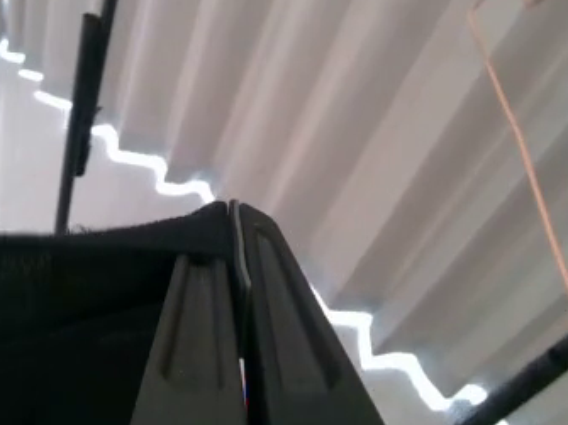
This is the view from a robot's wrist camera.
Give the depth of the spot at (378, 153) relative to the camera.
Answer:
1346 mm
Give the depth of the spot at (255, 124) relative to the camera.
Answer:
1470 mm
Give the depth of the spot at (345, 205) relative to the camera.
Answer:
1458 mm
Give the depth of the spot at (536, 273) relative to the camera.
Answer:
1257 mm
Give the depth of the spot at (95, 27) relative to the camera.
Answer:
762 mm
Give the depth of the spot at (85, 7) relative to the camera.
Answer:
1616 mm
